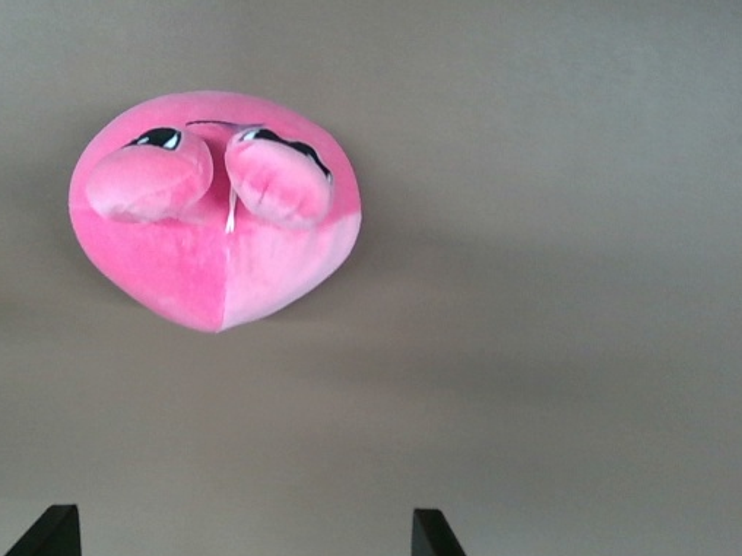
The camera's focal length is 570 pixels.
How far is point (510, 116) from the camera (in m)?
0.42
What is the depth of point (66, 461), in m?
0.51
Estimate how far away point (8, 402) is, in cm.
49.0
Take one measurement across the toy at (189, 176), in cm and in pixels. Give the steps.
Physical span: about 15.4 cm
Edges: (125, 112), (305, 292)
Apparent span = sqrt((305 - 125)^2 + (292 - 112)^2) = 255 px
